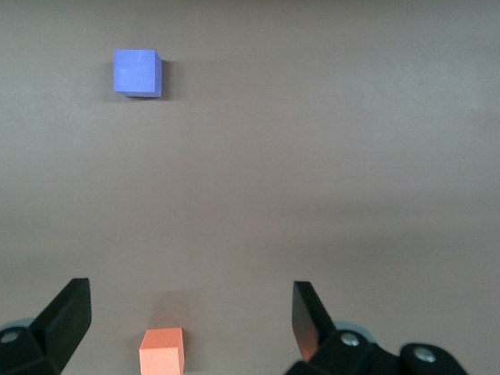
If you stood in front of the camera looking at it, would the orange block at (163, 344) be on your right?
(A) no
(B) yes
B
If a hook dragged the blue block at (137, 66) horizontally until it reached the nearer side edge of the picture, would it move left or right?
(A) right
(B) left
B
